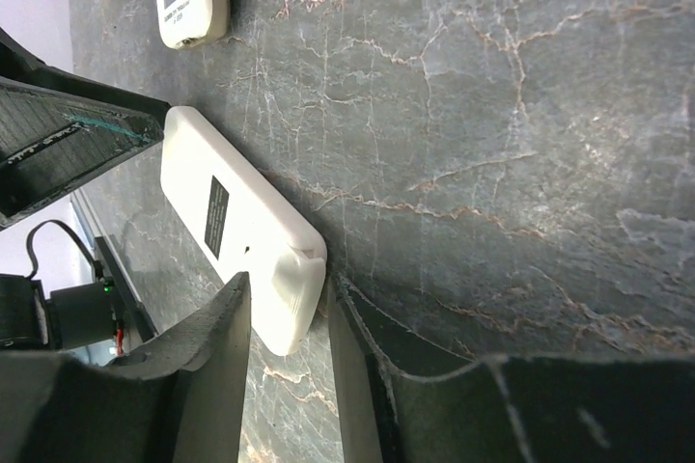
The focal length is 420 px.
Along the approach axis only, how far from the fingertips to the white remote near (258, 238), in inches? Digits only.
0.8
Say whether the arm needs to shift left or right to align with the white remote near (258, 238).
left
